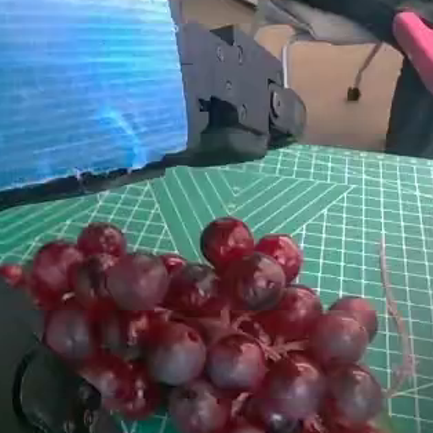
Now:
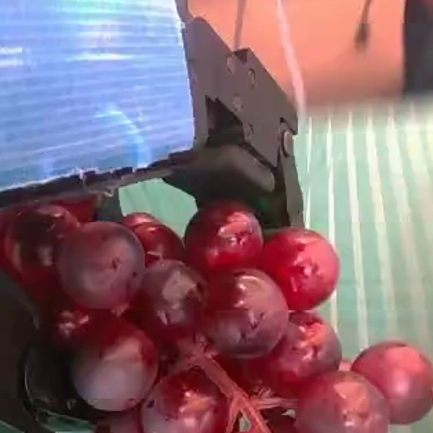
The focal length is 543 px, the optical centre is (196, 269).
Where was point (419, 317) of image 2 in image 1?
[409, 314]
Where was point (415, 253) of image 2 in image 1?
[410, 265]
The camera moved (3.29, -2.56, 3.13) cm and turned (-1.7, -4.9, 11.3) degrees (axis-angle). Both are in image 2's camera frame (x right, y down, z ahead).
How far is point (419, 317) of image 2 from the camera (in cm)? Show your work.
Match in image 1: (409, 314)
Lens distortion: small
Corrected for the turn = (409, 314) rotated by (1.7, 4.9, -11.3) degrees = (467, 250)
Shift in y = 250 - 317 = -67 px
Pixels from centre = 250 - 269 = -19 px
Depth = (focal length * move down - pixels from centre * move ahead) / shift = (543 * (-2.56) - (-19) * 3.13) / (-67) = (-1390.08 - (-59.47)) / (-67) = -1330.61 / (-67) = 19.9 cm
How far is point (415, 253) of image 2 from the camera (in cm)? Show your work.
Match in image 1: (410, 265)
Lens distortion: small
Corrected for the turn = (410, 265) rotated by (1.7, 4.9, -11.3) degrees = (459, 200)
Shift in y = 200 - 253 = -53 px
Pixels from centre = 200 - 269 = -69 px
Depth = (focal length * move down - pixels from centre * move ahead) / shift = (543 * (-2.56) - (-69) * 3.13) / (-53) = (-1390.08 - (-215.97)) / (-53) = -1174.11 / (-53) = 22.2 cm
